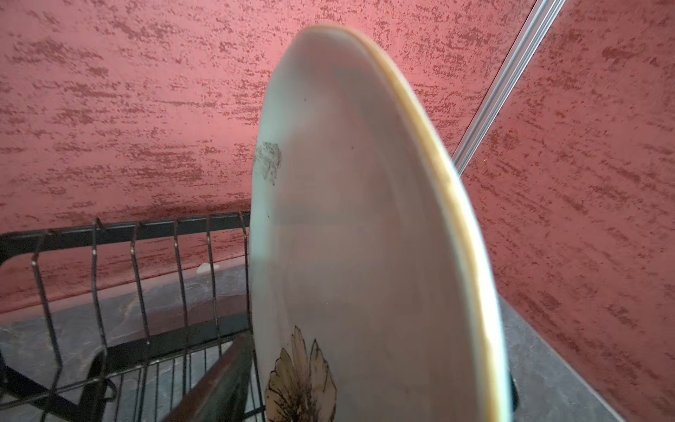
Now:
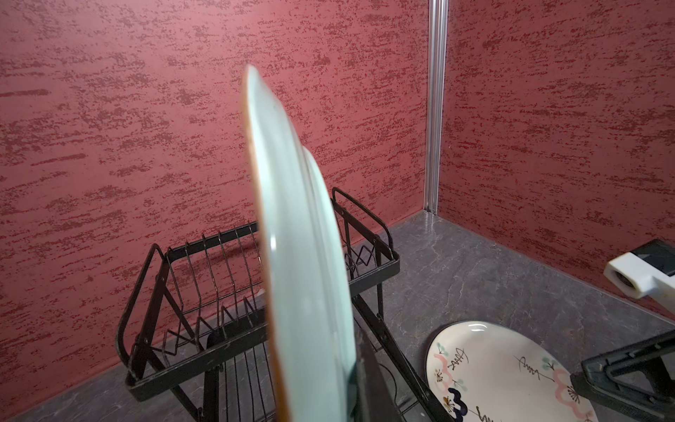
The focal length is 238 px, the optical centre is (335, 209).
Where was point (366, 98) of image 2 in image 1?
[431, 56]
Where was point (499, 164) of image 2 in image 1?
[537, 208]
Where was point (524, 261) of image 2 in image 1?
[520, 325]
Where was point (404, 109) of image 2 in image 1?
[462, 92]
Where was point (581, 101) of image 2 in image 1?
out of view
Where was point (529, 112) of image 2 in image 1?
[614, 167]
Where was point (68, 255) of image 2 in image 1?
out of view
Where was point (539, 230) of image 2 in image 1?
[543, 293]
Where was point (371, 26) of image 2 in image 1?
out of view
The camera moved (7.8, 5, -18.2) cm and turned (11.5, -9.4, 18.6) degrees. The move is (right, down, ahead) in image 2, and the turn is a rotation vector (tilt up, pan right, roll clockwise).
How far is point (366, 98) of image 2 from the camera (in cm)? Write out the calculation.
Match in image 1: (431, 56)
Lens distortion: small, but non-square pixels can throw off triangulation
Depth by eye: about 60.9 cm
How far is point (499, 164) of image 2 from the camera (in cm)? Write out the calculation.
Match in image 1: (537, 208)
Lens distortion: small
Corrected for the turn = (537, 208) rotated by (-11.5, 9.4, -18.6) degrees = (607, 177)
Disparity in x = 607 - 499 = 108 px
Pixels from centre = 607 - 335 = 272 px
Depth = (focal length * move right - pixels from centre * move ahead) / disparity = (238 * 7.8 - 272 * (-18.2)) / 108 = (1856.4 - (-4950.4)) / 108 = 6806.8 / 108 = 63.0 cm
